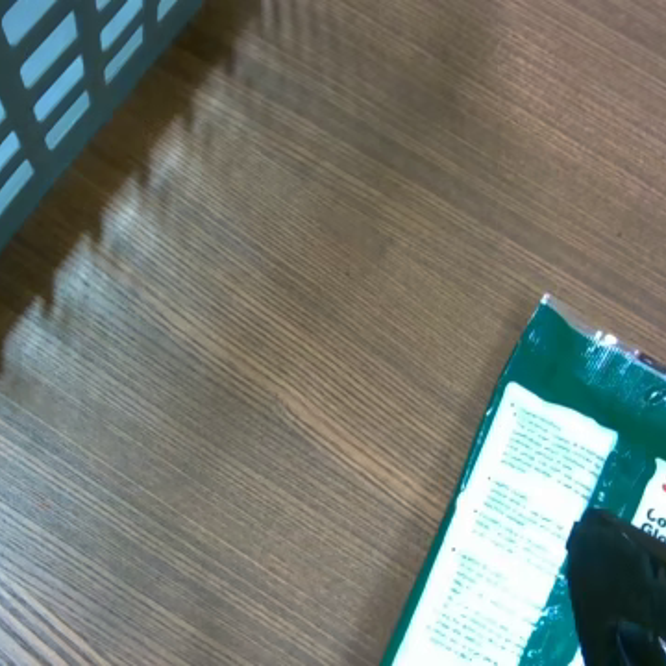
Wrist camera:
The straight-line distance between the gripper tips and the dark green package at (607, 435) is 23.1 cm.
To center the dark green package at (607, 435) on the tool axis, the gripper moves 15.4 cm right and 8.5 cm down.
